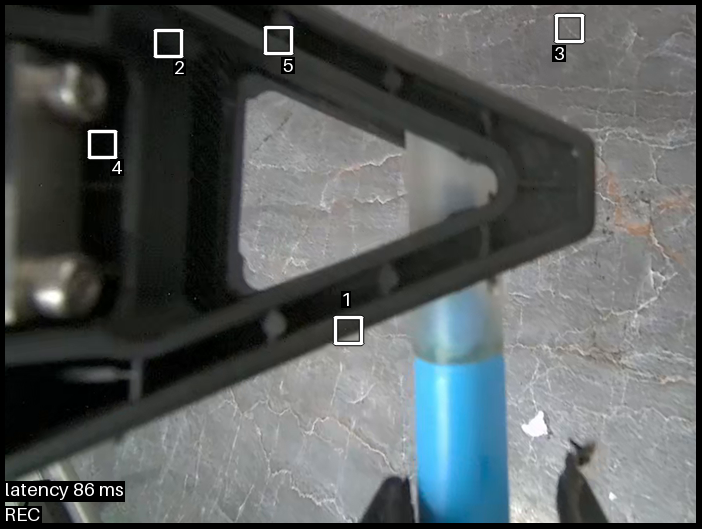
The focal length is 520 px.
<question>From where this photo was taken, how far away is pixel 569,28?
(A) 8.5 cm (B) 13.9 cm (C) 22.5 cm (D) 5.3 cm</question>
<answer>C</answer>
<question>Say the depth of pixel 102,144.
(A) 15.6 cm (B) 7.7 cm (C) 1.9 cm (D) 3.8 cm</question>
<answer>B</answer>
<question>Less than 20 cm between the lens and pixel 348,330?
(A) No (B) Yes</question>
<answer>B</answer>
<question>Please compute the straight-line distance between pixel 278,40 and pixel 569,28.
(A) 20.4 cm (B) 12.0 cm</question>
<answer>A</answer>
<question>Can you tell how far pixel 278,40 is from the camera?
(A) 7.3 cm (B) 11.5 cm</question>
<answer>A</answer>
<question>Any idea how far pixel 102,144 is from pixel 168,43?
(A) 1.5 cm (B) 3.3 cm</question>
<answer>A</answer>
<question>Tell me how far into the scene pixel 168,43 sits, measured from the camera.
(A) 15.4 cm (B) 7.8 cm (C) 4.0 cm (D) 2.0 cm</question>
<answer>B</answer>
